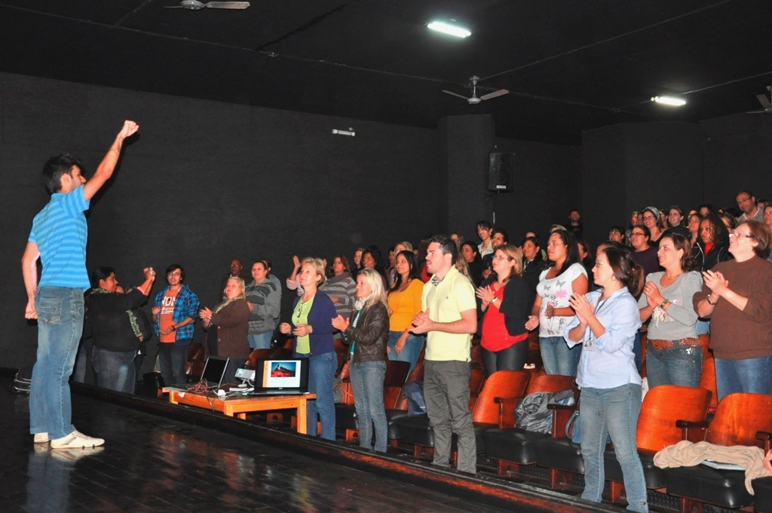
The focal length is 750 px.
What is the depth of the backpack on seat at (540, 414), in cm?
482.4
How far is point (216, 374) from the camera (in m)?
6.121
